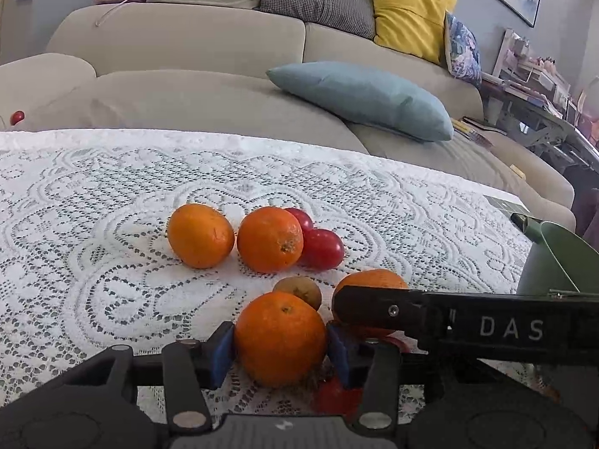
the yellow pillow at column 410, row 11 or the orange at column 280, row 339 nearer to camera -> Looks like the orange.
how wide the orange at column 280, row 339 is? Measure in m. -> I'd say 0.040 meters.
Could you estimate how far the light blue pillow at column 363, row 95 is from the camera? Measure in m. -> It's 0.626 meters away.
